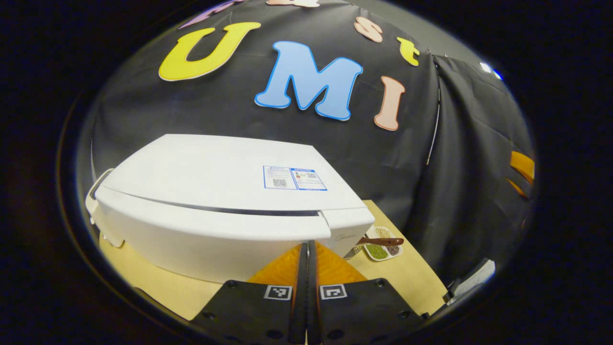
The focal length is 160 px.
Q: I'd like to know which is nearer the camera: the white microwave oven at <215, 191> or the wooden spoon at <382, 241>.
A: Closer: the white microwave oven
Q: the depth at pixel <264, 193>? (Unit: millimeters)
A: Maybe 179 millimeters.
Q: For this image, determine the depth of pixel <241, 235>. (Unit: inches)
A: Maybe 4.8 inches.
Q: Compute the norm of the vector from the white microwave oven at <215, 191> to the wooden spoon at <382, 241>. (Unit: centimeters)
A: My estimate is 32.5 centimeters.
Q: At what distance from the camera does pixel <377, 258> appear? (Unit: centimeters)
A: Pixel <377, 258> sits about 37.8 centimeters away.
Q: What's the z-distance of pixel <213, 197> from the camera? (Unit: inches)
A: That's 5.9 inches.
